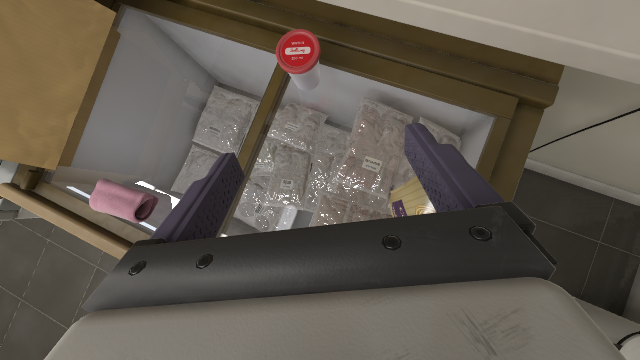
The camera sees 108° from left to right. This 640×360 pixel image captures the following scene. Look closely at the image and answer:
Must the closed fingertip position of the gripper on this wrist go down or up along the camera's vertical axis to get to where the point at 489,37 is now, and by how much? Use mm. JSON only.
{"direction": "up", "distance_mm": 77}

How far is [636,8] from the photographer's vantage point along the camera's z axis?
0.135m

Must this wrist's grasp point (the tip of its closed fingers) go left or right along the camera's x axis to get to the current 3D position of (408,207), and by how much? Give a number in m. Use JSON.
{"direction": "right", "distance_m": 0.120}

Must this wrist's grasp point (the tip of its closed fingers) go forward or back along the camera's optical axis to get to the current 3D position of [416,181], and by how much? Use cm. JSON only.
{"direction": "forward", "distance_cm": 11.2}

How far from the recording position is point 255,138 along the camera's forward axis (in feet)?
1.519

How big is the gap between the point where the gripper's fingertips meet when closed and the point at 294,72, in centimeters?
27.5

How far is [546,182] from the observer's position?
115.3cm

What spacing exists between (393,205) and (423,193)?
4.58 inches

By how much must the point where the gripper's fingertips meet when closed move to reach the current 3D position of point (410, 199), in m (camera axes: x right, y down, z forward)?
(0.117, 0.043, 0.151)

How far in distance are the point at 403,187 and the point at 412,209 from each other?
0.103 ft

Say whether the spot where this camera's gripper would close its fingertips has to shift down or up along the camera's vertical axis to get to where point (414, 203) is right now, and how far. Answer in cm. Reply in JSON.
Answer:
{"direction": "down", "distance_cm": 4.7}

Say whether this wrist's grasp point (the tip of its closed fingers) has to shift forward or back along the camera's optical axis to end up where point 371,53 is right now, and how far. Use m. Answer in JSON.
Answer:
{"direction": "forward", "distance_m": 0.297}

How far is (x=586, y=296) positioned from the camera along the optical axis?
1084mm

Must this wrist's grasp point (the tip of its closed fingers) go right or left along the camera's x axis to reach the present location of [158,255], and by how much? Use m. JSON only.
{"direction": "left", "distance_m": 0.047}

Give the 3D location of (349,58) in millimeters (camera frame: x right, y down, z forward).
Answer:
(57, -234, 453)

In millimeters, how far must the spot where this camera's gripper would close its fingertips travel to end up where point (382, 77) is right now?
357

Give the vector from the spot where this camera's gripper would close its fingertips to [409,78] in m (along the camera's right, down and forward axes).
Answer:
(0.166, -0.169, 0.282)

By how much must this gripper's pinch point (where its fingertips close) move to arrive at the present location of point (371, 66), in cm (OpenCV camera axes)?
(9.8, -19.7, 29.4)

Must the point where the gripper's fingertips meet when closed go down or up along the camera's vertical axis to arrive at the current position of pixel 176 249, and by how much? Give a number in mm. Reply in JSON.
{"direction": "down", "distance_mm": 39}
